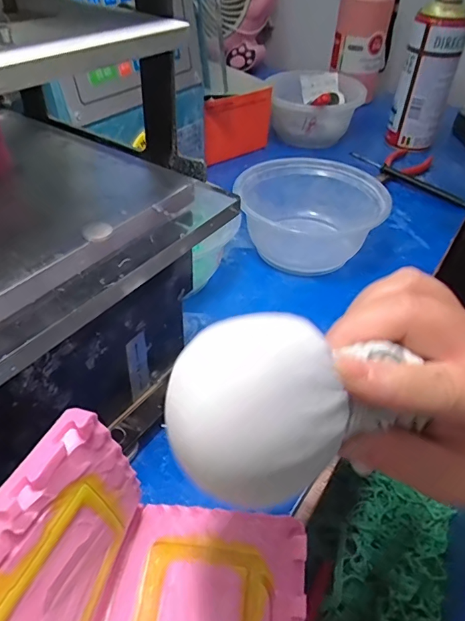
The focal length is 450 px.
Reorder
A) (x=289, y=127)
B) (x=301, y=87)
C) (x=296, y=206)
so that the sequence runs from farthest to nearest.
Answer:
(x=301, y=87), (x=289, y=127), (x=296, y=206)

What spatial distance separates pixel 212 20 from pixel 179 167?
74.0 cm

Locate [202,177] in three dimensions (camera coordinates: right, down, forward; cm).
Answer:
(-1.4, -6.3, 21.4)

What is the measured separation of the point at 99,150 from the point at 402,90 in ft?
1.624

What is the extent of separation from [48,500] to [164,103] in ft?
0.548

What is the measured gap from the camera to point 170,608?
0.648 feet

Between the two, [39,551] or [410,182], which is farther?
[410,182]

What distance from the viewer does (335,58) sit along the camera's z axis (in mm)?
718

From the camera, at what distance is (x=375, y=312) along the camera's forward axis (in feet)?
0.588

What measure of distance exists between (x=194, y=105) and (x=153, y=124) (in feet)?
0.895

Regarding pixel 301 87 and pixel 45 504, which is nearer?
pixel 45 504

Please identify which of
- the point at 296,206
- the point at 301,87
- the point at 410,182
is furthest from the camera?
the point at 301,87

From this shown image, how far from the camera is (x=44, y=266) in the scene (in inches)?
6.35

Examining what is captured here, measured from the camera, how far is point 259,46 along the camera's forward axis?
813 mm

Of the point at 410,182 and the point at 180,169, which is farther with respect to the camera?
the point at 410,182

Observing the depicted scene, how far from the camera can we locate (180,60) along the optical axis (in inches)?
16.69

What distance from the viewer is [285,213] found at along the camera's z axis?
460 millimetres

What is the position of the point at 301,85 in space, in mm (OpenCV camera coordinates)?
(100, -323, 648)

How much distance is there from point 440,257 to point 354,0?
0.437 meters

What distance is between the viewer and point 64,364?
205mm

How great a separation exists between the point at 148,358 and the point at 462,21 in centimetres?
51.5

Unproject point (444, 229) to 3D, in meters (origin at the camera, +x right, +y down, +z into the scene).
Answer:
(0.225, -0.086, 0.479)

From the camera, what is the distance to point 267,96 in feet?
1.830
